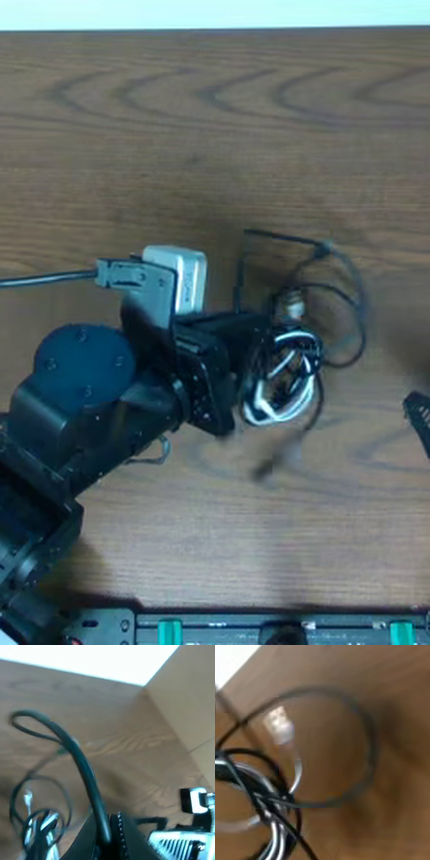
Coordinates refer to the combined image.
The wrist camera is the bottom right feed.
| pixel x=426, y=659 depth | 30.2 cm |
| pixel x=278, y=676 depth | 57.9 cm |
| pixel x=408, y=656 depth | 32.2 cm |
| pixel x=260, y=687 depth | 64.2 cm |
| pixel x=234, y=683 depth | 82.3 cm |
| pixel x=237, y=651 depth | 83.1 cm |
